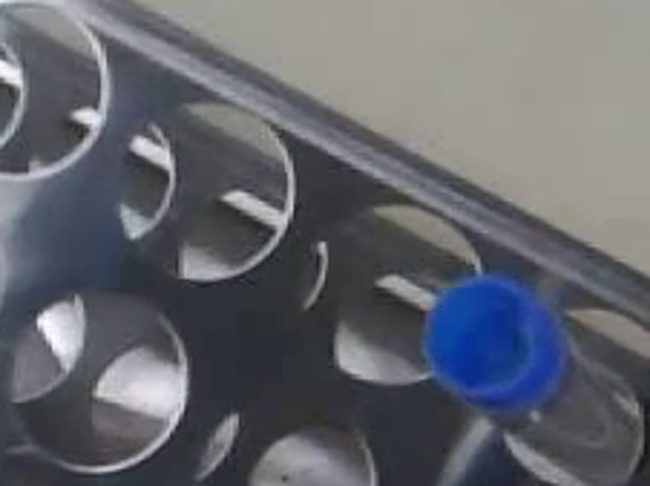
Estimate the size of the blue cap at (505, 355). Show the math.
Physical size ≈ 1.4 cm
Edges: (444, 294), (546, 396)
Size in the image = √((546 - 444)² + (396 - 294)²) = 144 px
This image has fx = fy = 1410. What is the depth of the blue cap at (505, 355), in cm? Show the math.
Distance = focal length · physical size / size in the image = 1410 · 1.4 / 144 = 13.7 cm
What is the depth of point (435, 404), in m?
0.163
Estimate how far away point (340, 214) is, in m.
0.167
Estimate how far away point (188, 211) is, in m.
0.177
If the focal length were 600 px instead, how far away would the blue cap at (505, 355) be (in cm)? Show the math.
Distance = focal length · physical size / size in the image = 600 · 1.4 / 144 = 5.8 cm
